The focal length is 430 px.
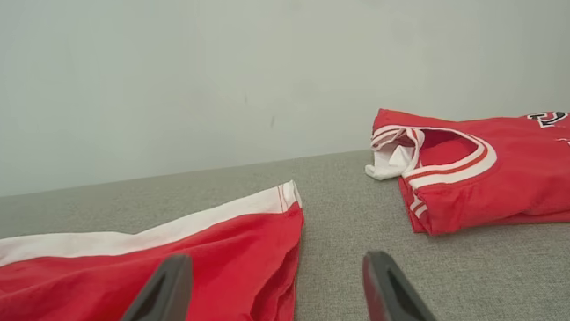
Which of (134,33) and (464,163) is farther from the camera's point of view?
(134,33)

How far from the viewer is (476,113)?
1.860ft

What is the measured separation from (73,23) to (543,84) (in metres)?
0.591

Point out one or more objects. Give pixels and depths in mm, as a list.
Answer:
- jersey (539, 164): 287 mm

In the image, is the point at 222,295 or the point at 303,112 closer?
the point at 222,295

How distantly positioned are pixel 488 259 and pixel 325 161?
0.681 ft

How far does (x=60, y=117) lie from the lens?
0.615 metres

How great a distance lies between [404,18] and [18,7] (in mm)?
476

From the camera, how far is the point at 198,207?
366mm

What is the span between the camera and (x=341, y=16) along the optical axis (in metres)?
0.538

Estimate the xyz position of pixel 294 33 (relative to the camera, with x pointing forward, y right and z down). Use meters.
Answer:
(0.550, 0.011, -0.152)

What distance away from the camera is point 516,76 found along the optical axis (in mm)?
545

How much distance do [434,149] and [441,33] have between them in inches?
9.50

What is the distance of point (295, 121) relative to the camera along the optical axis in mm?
592

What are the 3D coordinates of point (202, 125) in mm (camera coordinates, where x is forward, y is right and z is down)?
(604, -112, -47)

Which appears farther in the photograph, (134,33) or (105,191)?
(134,33)

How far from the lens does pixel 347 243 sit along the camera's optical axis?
0.928 feet

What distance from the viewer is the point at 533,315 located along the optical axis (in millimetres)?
210
